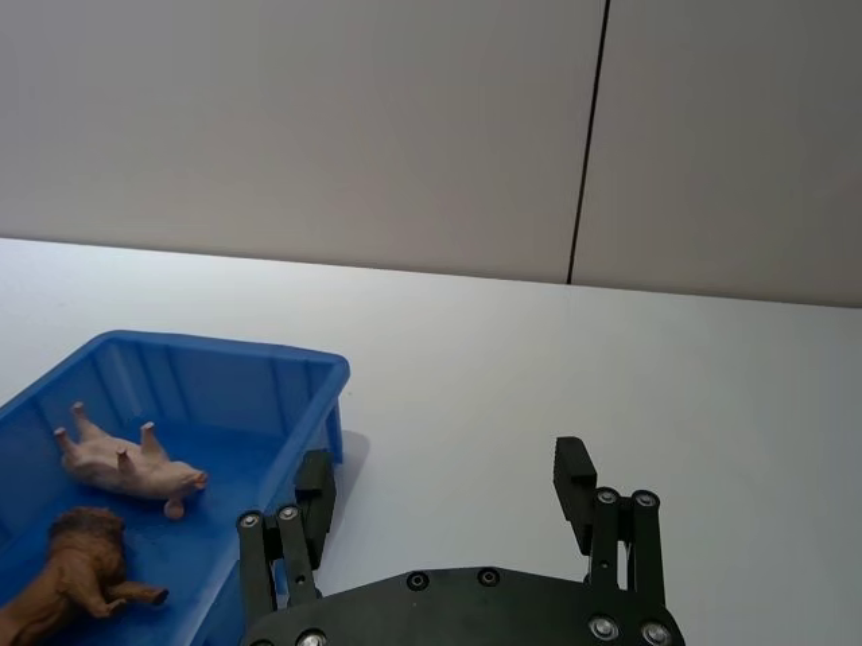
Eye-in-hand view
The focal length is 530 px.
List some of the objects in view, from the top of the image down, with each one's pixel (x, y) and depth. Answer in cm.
1. blue plastic bin: [247, 415], 36.3 cm
2. pink pig figurine: [101, 460], 30.7 cm
3. brown lion figurine: [84, 569], 24.8 cm

